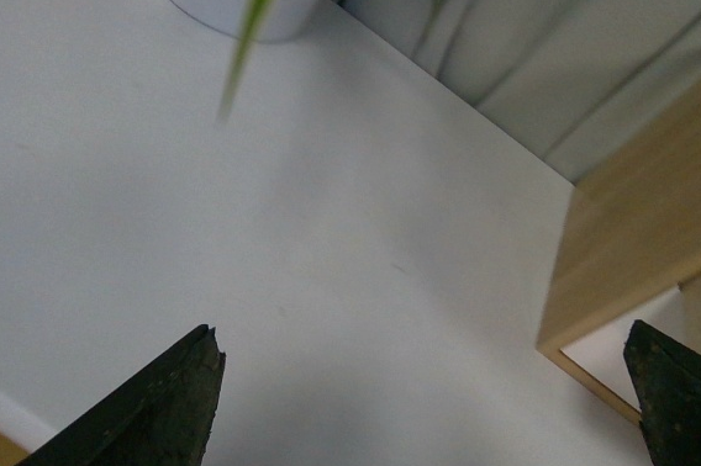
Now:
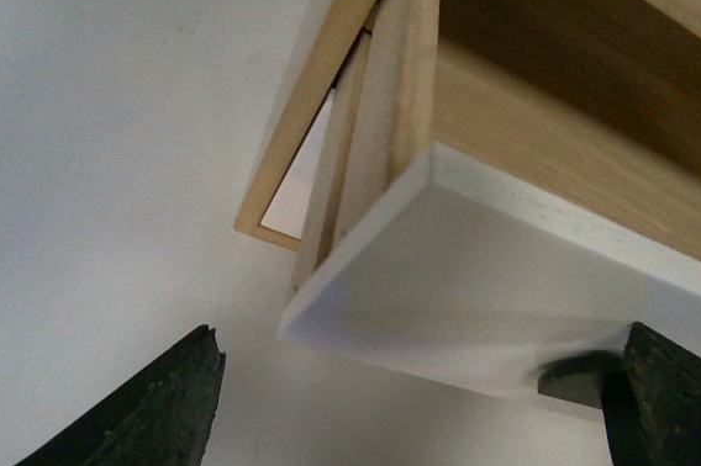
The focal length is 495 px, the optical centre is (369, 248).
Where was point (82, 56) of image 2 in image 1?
[450, 210]
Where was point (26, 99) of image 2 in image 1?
[425, 231]
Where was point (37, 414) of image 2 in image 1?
[439, 435]
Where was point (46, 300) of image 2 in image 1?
[440, 362]
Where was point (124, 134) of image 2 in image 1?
[473, 267]
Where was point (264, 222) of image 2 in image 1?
[567, 351]
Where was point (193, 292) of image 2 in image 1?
[516, 386]
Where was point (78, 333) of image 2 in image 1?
[457, 390]
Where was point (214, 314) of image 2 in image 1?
[528, 406]
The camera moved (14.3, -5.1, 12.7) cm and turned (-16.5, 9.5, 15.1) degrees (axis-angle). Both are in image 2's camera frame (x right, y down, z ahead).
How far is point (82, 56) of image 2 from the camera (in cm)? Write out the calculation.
Same point in image 1: (450, 210)
Lens distortion: small
With the camera's turn undone = (450, 210) rotated by (16.5, -9.5, -15.1) degrees = (337, 51)
Shift in x = 337 - 82 = 255 px
Pixels from centre = 337 - 369 = -32 px
Depth = (focal length · move right - pixels from centre · move ahead) / shift = (495 · 14.3 - (-32) · 12.7) / 255 = (7078.5 - (-406.4)) / 255 = 7484.9 / 255 = 29.4 cm
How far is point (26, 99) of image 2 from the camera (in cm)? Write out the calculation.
Same point in image 1: (425, 231)
Lens distortion: small
With the camera's turn undone = (425, 231) rotated by (16.5, -9.5, -15.1) degrees = (318, 80)
Shift in x = 318 - 26 = 292 px
Pixels from centre = 318 - 369 = -51 px
Depth = (focal length · move right - pixels from centre · move ahead) / shift = (495 · 14.3 - (-51) · 12.7) / 292 = (7078.5 - (-647.7)) / 292 = 7726.2 / 292 = 26.5 cm
